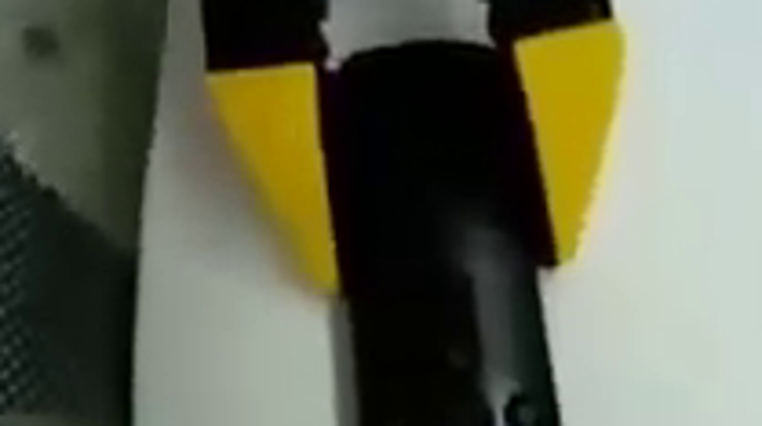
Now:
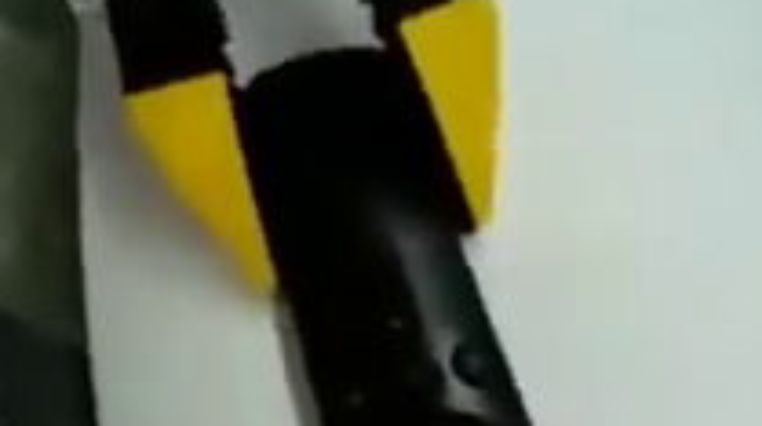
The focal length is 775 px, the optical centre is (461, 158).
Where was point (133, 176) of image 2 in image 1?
[206, 143]
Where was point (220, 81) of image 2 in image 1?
[308, 69]
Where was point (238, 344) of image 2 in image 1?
[289, 337]
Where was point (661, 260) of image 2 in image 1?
[737, 328]
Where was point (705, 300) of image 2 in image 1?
out of view
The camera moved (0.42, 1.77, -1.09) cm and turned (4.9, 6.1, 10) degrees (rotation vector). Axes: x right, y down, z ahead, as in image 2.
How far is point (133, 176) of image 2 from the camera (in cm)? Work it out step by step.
Same point in image 1: (206, 143)
Lens distortion: too large to triangulate
Depth by eye ≈ 18.2 cm
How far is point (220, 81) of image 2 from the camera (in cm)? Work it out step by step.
Same point in image 1: (308, 69)
Lens distortion: too large to triangulate
Depth by eye ≈ 14.4 cm
